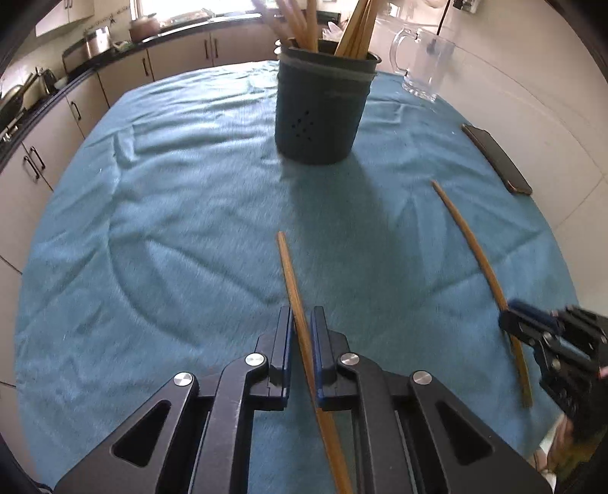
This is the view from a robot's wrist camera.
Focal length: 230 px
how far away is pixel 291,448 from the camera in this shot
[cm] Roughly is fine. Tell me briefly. Somewhere near 9 centimetres.
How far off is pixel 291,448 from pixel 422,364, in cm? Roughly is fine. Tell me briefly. 9 centimetres
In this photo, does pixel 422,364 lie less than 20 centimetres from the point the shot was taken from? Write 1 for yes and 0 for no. 1
